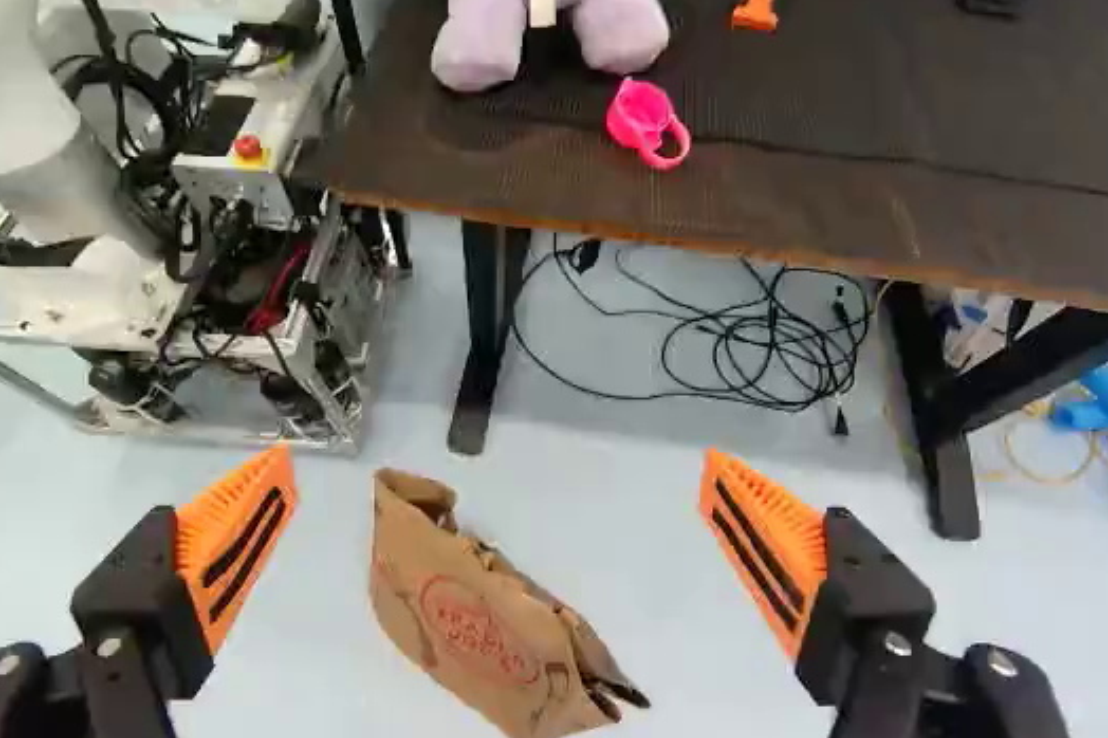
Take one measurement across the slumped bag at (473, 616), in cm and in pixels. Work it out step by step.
Actual span ~ 33.5 cm
Edges: (373, 519), (588, 728)
Span in pixels = sqrt((588 - 373)**2 + (728 - 519)**2) = 300 px
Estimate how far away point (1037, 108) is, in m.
0.472
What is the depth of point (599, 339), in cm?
109.4
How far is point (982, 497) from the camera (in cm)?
92.1
